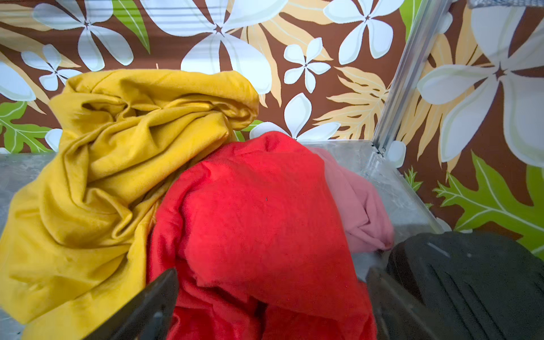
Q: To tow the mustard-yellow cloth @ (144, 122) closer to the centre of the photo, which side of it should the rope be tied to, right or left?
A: right
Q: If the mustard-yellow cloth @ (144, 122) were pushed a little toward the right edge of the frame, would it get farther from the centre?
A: no
